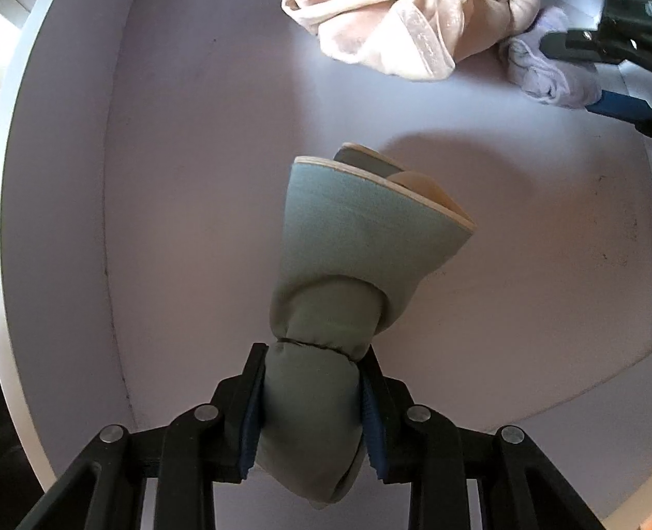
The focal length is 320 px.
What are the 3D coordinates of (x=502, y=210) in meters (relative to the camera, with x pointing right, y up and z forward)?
(0.090, 0.027, 0.141)

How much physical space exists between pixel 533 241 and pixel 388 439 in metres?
0.132

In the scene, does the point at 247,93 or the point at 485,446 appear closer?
the point at 485,446

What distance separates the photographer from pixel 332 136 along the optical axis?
13.7cm

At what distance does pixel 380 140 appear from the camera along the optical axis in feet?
0.452

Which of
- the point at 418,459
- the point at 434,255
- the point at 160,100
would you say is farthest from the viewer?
the point at 160,100

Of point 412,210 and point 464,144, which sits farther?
point 464,144

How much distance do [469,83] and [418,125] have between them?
0.046 metres

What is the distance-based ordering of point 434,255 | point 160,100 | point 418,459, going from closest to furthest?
point 418,459, point 434,255, point 160,100

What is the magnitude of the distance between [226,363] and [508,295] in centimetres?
14.1

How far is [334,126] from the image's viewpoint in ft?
0.448

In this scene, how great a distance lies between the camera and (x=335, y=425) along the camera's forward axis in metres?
0.091

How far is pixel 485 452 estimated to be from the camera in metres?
0.065

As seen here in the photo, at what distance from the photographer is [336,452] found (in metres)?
0.090

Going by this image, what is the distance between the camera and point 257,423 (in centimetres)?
8.4

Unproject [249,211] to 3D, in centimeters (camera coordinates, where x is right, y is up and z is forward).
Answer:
(-3.3, 2.3, 13.4)

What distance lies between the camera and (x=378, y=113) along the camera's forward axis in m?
0.137

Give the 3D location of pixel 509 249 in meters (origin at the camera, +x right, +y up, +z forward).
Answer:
(0.093, 0.008, 0.142)

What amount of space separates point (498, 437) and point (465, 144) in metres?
0.131

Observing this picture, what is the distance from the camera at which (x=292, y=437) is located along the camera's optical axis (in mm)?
89

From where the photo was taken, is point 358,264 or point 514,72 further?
point 514,72

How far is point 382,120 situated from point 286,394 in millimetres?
124

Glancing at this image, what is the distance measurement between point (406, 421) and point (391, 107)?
0.133m
